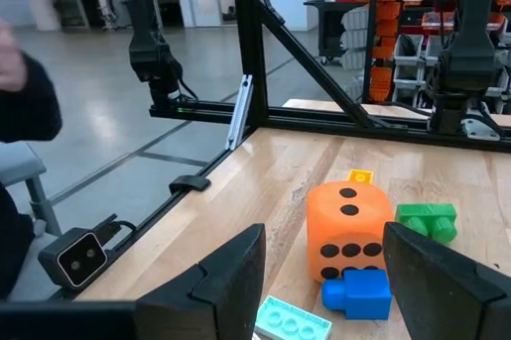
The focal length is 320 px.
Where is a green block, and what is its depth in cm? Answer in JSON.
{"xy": [428, 218], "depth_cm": 35.7}
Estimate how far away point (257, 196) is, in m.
0.462
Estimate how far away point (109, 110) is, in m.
3.297
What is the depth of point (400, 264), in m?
0.090
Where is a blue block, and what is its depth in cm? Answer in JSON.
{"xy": [357, 295], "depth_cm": 27.4}
